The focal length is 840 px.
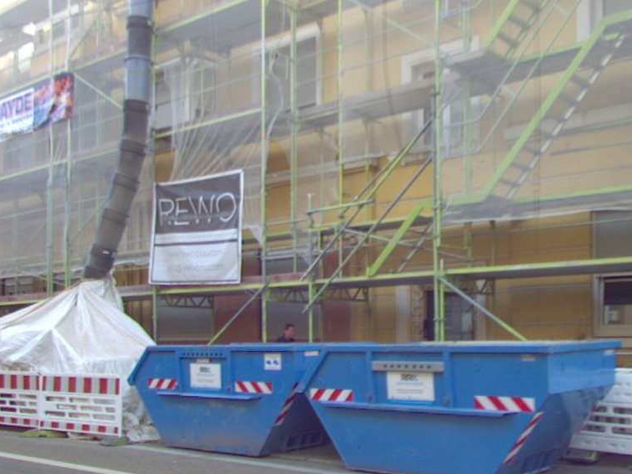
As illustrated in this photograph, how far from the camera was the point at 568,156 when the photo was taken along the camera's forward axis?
12831mm

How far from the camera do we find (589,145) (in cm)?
1114

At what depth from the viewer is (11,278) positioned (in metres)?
20.3

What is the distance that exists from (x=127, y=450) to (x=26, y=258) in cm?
1273

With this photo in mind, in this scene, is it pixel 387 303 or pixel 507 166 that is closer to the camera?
pixel 507 166

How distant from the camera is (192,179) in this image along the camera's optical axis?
17.5m

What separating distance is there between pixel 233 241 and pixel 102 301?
9.54 feet

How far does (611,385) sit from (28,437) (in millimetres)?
9456

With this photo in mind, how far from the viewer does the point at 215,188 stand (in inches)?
613

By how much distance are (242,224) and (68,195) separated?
901 cm

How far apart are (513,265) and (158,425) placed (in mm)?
6583

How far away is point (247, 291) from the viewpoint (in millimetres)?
15838

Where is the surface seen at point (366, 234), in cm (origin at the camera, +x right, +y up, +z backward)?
(84, 3, -1391)

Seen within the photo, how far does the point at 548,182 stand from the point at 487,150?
1327 mm

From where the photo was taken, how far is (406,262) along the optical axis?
48.9ft

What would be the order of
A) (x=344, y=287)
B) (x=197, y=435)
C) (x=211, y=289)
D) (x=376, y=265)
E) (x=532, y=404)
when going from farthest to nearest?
(x=211, y=289) → (x=344, y=287) → (x=376, y=265) → (x=197, y=435) → (x=532, y=404)

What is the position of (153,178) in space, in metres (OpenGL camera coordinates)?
(-3.50, 1.19, -18.37)

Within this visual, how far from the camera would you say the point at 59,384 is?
45.4 feet

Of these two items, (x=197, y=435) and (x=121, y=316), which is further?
(x=121, y=316)

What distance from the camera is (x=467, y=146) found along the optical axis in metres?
12.5

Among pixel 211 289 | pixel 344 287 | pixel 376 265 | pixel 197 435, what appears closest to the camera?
pixel 197 435

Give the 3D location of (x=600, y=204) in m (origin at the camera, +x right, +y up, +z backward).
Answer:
(4.26, 0.46, -12.51)

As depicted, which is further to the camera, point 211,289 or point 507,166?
point 211,289
